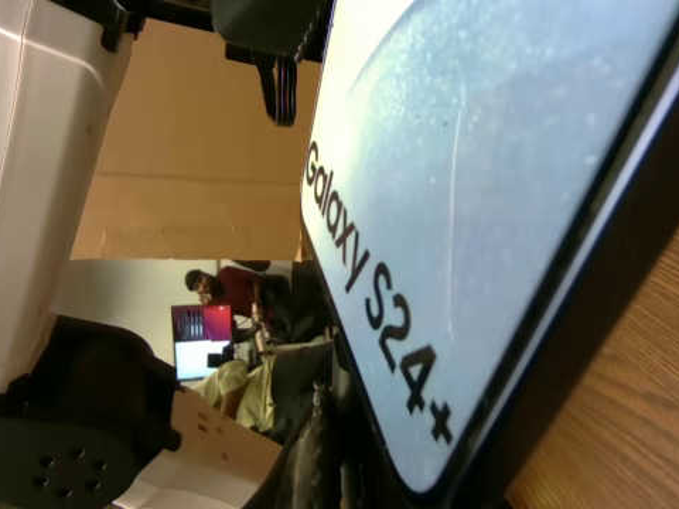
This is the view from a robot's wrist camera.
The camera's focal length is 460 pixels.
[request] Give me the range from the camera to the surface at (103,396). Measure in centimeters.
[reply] 26
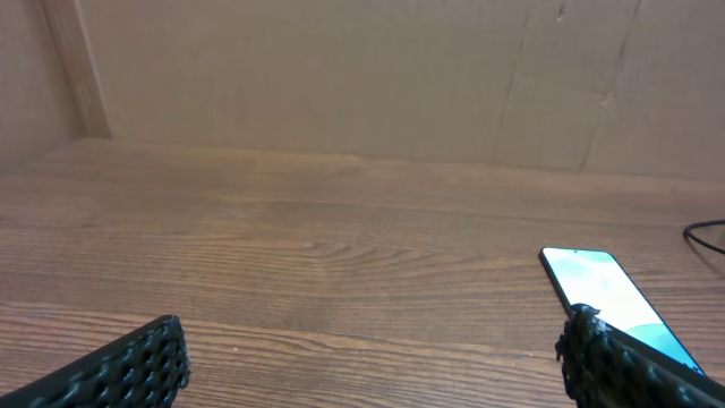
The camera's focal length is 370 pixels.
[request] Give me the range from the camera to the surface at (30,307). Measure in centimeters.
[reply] 31
